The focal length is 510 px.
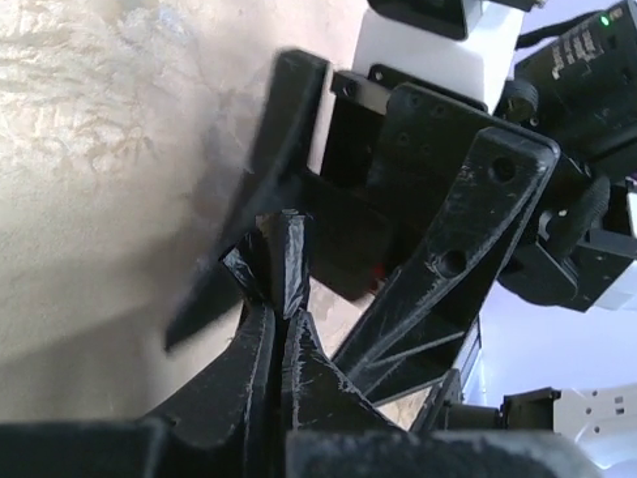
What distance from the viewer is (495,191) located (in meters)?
0.157

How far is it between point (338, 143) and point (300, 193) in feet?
0.093

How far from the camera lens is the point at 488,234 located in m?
0.158

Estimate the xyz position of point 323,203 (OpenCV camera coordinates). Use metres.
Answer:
(0.002, -0.015, 0.210)

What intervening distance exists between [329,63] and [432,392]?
48.8cm

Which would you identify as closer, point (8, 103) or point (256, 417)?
point (256, 417)

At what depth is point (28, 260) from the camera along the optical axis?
0.522ft

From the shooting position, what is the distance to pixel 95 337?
0.181 meters

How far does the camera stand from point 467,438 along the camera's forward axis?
0.034 m

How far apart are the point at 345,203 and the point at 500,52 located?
0.257 ft

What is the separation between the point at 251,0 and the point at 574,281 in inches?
9.17

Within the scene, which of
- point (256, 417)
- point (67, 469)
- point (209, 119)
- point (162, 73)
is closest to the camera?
point (67, 469)

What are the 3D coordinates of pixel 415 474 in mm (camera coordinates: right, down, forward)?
(6, 15, 32)

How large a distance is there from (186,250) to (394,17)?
0.422 feet

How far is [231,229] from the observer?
192mm

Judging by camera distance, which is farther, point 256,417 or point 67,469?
point 256,417

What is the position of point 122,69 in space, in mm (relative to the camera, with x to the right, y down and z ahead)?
(-77, -66, 196)

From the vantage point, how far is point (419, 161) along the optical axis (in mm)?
182

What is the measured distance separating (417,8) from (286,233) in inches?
3.42

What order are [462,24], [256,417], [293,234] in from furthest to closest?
[462,24] → [293,234] → [256,417]

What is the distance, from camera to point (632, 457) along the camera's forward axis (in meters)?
0.454

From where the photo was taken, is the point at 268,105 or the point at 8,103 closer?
the point at 8,103

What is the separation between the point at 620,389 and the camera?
18.00 inches
